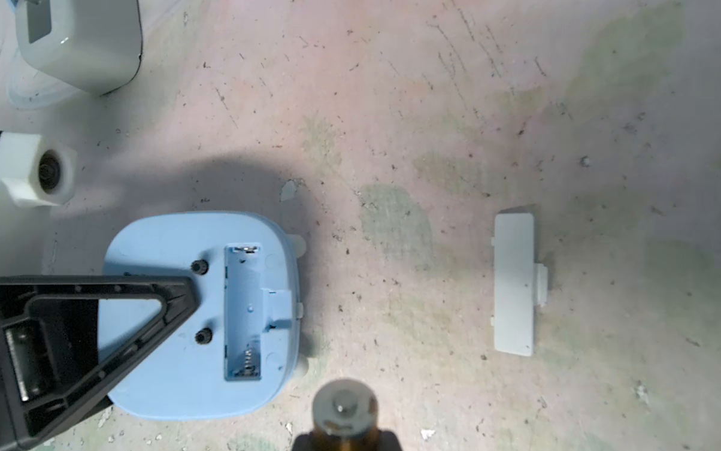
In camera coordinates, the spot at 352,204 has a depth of 215 millimeters.
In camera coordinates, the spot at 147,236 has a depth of 184 millimeters.
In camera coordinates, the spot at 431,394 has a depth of 199 millimeters.
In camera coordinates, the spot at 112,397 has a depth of 177 millimeters.
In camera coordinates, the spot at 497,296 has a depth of 187 millimeters.
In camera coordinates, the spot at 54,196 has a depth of 201 millimeters.
